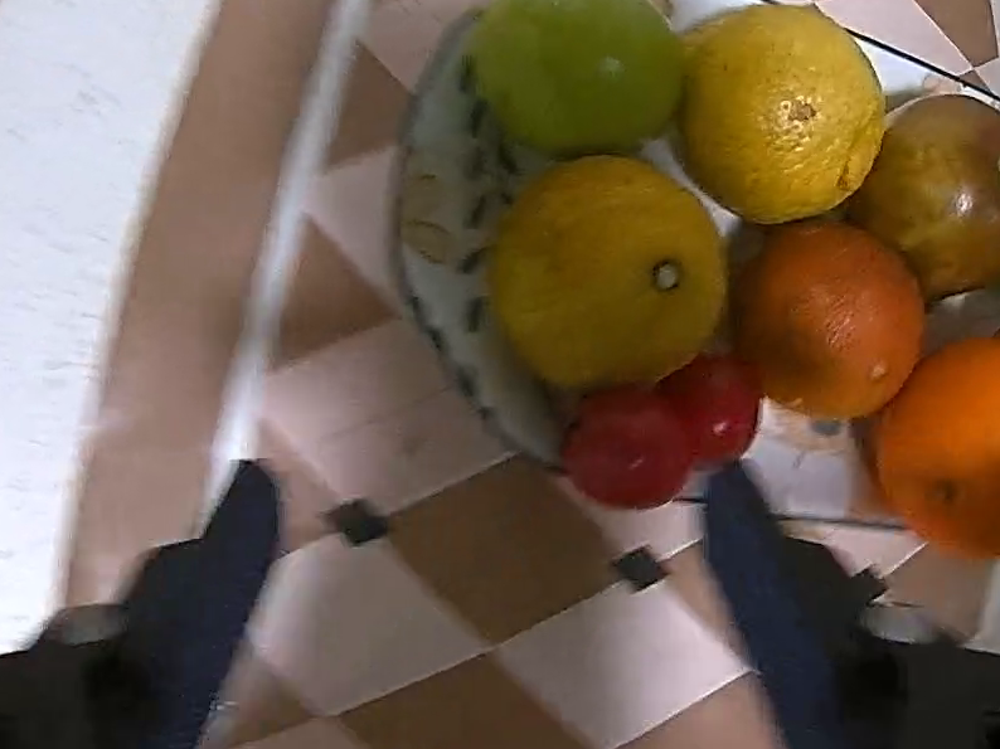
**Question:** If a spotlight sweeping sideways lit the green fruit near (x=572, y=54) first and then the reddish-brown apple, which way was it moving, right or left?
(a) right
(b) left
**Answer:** a

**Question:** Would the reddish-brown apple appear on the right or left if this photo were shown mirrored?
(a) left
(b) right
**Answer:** a

